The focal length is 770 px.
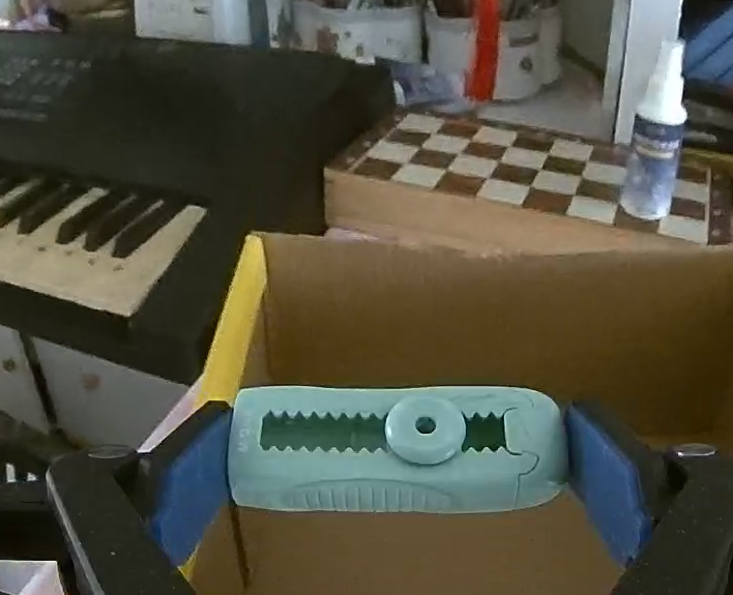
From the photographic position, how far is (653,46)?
0.534m

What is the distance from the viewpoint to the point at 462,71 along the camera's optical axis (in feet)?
2.483

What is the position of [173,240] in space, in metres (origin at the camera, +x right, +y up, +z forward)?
(-0.132, 0.037, 0.515)

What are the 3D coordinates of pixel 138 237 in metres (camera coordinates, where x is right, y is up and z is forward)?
(-0.157, 0.039, 0.515)

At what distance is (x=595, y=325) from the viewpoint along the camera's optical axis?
332mm

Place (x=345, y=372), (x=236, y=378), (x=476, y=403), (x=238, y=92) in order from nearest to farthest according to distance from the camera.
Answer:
(x=476, y=403) < (x=236, y=378) < (x=345, y=372) < (x=238, y=92)

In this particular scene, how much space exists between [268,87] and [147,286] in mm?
242

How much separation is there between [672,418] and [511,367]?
8.8cm

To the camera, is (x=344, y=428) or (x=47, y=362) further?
(x=47, y=362)

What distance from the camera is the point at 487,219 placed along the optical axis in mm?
506

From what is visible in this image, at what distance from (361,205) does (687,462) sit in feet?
1.485

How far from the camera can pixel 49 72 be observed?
695mm

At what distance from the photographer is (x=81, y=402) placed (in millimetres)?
1168

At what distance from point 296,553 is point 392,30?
57.0 centimetres

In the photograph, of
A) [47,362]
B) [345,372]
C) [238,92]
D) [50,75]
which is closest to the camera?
[345,372]

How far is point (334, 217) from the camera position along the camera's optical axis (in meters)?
0.554

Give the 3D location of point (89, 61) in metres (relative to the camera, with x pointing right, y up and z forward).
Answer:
(-0.278, 0.228, 0.707)

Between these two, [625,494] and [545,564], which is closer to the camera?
[625,494]

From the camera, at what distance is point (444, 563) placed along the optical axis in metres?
0.321

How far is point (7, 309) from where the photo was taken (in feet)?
1.617

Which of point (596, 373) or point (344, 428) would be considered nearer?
point (344, 428)

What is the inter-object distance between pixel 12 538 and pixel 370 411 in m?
0.071

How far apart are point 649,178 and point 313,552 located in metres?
0.306
